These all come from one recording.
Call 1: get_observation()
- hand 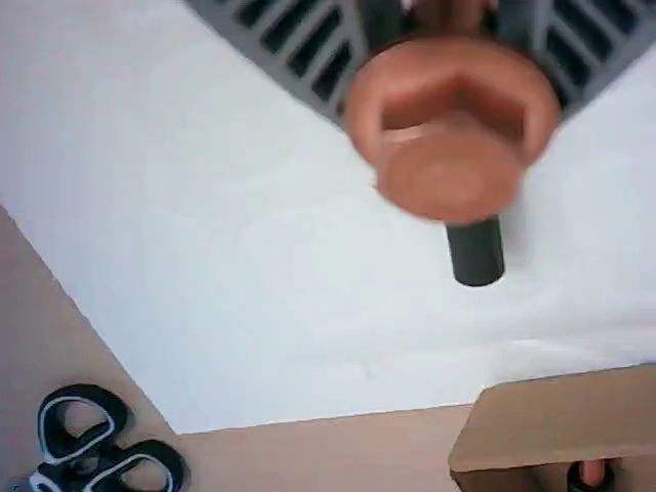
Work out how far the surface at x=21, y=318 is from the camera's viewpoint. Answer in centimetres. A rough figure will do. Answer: 25 centimetres
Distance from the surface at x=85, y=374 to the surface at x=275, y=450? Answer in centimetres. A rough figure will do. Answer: 11 centimetres
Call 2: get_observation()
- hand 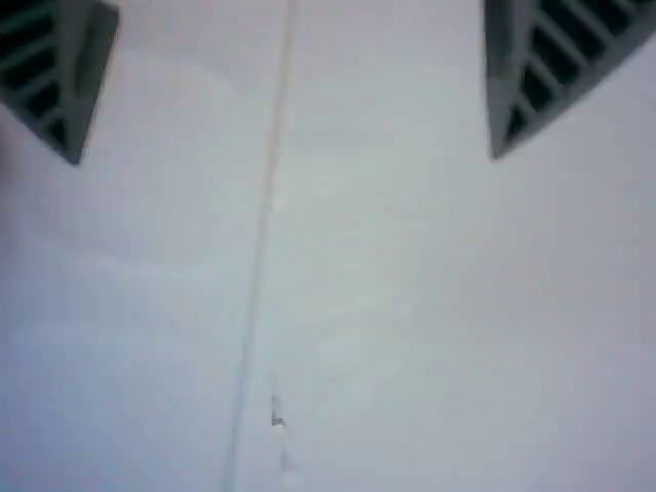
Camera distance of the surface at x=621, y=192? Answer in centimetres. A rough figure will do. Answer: 25 centimetres
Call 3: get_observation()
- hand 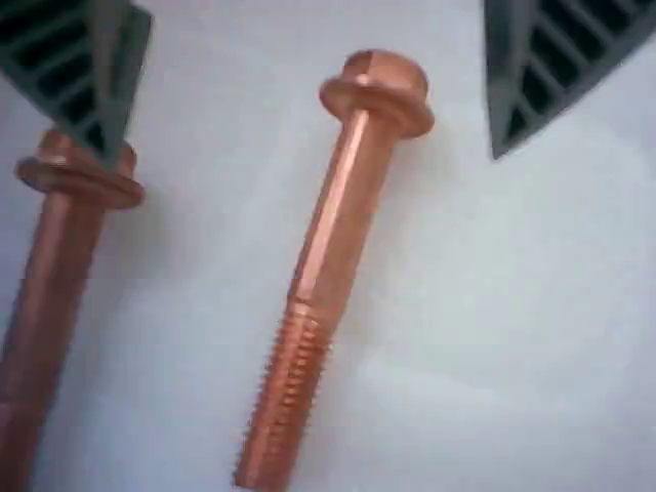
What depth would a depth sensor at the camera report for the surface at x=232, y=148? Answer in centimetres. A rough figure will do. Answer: 18 centimetres
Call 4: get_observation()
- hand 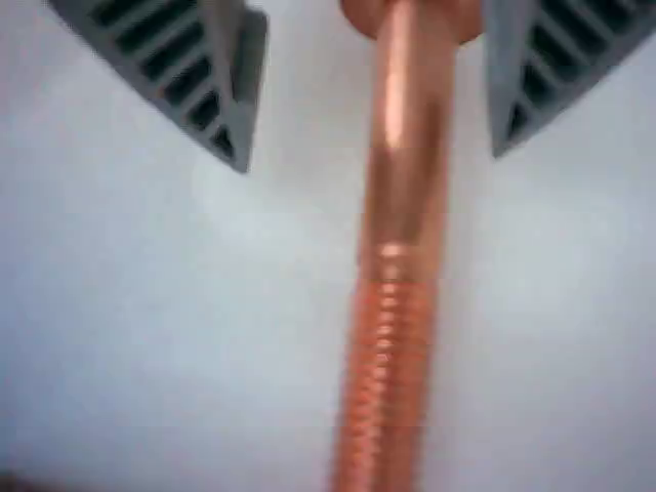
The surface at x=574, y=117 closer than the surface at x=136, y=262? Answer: yes
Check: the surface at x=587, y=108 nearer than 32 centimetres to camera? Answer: yes
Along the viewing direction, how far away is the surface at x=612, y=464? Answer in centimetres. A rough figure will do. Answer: 17 centimetres
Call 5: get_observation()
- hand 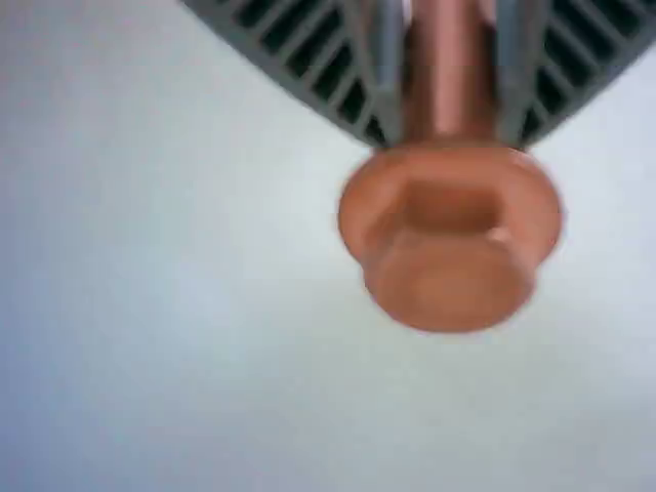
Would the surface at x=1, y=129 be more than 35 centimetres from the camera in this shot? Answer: no
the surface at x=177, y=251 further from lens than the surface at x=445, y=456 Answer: no
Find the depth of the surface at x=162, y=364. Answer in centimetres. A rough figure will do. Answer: 18 centimetres
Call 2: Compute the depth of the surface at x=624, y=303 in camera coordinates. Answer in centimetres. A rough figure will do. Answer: 24 centimetres
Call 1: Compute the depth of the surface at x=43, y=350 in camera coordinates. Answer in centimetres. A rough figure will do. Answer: 25 centimetres
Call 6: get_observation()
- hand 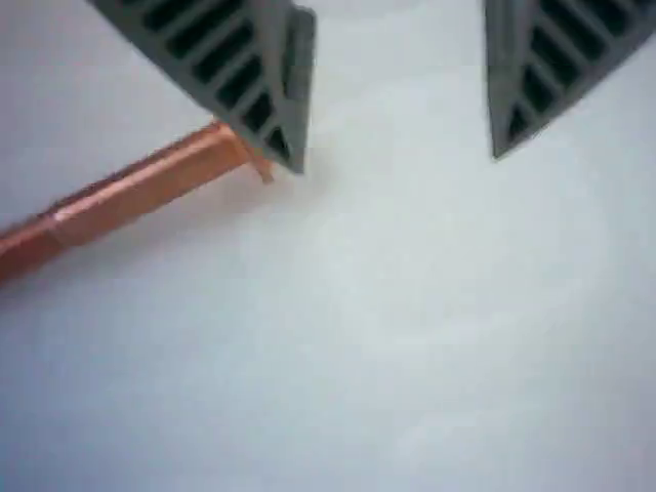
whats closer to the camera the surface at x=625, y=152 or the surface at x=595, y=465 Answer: the surface at x=625, y=152
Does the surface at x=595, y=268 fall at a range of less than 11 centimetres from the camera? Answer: no
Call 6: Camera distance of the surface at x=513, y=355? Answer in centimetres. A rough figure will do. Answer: 23 centimetres
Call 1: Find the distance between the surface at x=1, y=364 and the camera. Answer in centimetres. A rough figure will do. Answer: 24 centimetres
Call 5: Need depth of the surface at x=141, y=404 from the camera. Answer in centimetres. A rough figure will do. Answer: 19 centimetres
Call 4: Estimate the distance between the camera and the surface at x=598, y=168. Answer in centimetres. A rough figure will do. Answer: 13 centimetres
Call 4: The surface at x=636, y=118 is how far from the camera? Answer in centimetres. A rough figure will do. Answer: 13 centimetres
